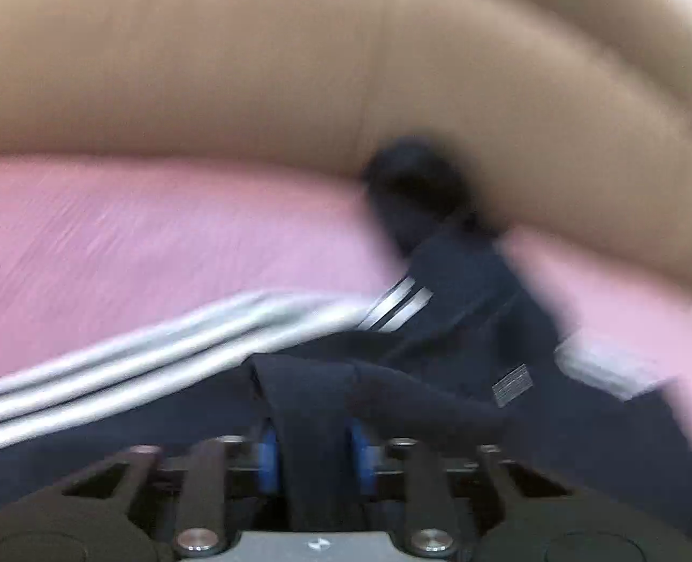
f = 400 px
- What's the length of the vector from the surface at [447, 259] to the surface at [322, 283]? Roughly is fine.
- 6 inches
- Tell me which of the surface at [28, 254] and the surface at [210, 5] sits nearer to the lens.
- the surface at [28, 254]
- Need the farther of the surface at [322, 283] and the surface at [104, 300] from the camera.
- the surface at [322, 283]
